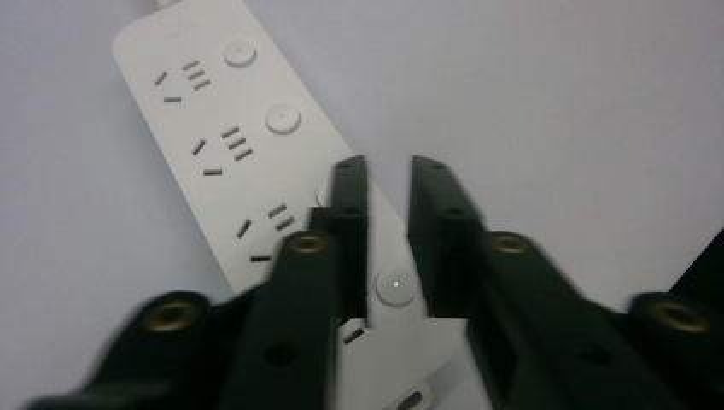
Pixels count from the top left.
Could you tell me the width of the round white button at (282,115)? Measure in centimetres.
About 1.4 cm, judging by the image.

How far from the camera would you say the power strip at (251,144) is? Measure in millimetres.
It's about 158 mm away.

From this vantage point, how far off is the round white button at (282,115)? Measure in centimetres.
16.2 cm.

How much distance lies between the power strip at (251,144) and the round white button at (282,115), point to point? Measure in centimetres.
Approximately 1.8 cm.

